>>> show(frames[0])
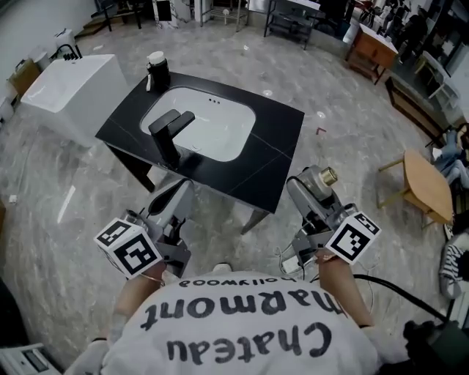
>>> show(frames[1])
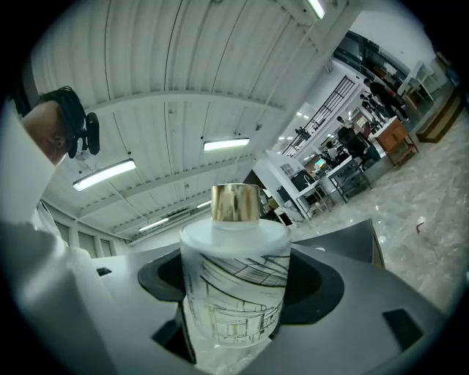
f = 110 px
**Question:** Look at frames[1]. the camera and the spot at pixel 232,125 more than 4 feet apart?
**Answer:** Yep

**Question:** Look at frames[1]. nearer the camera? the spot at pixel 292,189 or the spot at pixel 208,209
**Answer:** The spot at pixel 292,189

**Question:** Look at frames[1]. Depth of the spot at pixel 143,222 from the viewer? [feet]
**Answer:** 10.3 feet

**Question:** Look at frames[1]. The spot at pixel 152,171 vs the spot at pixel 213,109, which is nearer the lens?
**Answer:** The spot at pixel 213,109

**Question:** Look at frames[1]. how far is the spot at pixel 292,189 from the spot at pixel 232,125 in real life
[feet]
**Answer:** 8.1 feet

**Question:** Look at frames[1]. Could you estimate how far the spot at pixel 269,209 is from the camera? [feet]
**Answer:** 13.8 feet

